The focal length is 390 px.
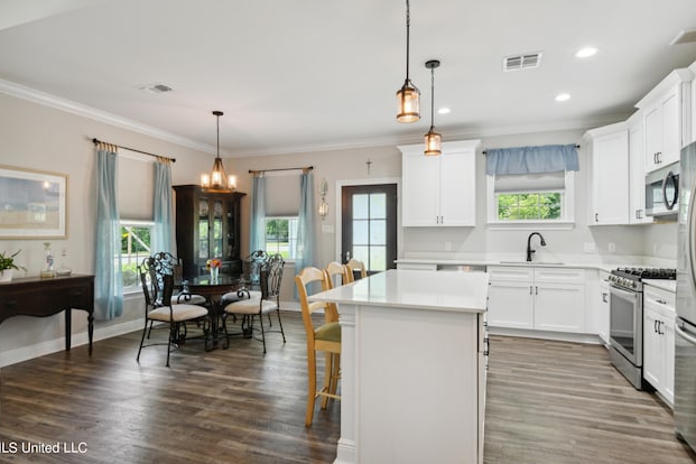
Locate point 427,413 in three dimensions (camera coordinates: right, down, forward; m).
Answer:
(0.41, 0.93, 1.99)

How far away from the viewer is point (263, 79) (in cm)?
366

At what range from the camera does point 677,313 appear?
246 centimetres

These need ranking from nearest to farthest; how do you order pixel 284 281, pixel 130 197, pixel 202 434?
pixel 202 434 < pixel 130 197 < pixel 284 281

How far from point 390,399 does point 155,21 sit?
9.50ft

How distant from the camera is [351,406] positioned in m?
2.13

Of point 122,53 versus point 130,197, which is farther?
point 130,197

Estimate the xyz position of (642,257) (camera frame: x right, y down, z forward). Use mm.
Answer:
(3592, 307, 4701)

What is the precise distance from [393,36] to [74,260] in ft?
13.7

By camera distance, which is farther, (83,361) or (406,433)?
(83,361)

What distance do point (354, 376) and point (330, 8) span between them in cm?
230

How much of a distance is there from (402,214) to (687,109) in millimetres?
3183

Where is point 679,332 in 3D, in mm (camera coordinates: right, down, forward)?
(2045, 618, 2380)

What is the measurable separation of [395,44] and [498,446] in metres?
2.88

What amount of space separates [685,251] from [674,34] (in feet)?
5.62

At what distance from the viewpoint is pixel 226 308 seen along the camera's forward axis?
433 centimetres

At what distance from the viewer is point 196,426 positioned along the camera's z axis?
8.43 ft

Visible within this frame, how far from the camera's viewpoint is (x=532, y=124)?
509cm

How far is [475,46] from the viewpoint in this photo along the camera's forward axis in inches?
119

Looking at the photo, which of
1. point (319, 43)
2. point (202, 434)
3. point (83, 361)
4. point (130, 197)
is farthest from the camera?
point (130, 197)

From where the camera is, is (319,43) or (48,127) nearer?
(319,43)

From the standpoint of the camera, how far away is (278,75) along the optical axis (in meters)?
3.59

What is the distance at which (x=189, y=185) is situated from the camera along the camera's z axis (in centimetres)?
562
